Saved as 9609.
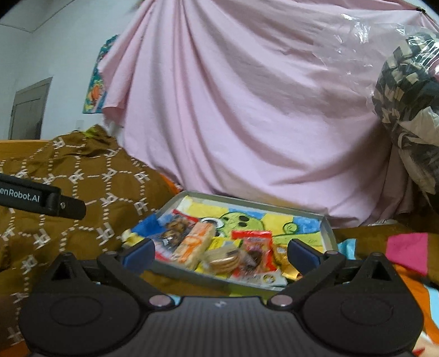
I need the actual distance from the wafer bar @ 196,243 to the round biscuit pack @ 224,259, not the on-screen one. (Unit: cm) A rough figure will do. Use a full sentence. From the wafer bar @ 196,243 to the round biscuit pack @ 224,259 it is 7 cm.
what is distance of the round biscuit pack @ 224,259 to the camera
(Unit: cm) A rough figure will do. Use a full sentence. Looking through the camera, the round biscuit pack @ 224,259 is about 27 cm away.
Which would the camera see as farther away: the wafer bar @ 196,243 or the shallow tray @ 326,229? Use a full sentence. Given the wafer bar @ 196,243 and the shallow tray @ 326,229, the farther one from the lens is the shallow tray.
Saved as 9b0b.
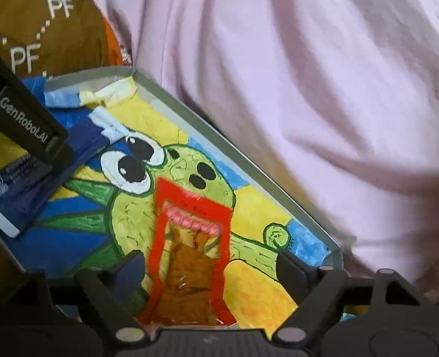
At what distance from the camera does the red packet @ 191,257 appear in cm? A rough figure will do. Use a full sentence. The red packet @ 191,257 lies at roughly 21 cm from the camera.
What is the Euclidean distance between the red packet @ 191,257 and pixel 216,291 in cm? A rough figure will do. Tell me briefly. From the red packet @ 191,257 to pixel 216,291 it is 3 cm.
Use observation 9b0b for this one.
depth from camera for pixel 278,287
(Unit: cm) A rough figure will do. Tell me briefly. The distance between the lens and pixel 278,287 is 25 cm.
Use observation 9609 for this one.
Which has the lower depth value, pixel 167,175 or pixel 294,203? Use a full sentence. Between pixel 167,175 and pixel 294,203, the one more in the foreground is pixel 294,203.
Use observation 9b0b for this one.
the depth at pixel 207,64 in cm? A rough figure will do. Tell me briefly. Measured from the camera, pixel 207,64 is 30 cm away.
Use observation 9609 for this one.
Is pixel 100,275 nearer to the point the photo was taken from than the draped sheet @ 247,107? Yes.
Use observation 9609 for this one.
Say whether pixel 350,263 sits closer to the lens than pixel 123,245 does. Yes.
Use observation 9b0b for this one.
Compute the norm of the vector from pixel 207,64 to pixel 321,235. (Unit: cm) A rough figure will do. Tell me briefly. Pixel 207,64 and pixel 321,235 are 24 cm apart.
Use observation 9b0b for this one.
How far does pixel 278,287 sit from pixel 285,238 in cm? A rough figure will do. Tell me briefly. Between pixel 285,238 and pixel 278,287, the distance is 7 cm.
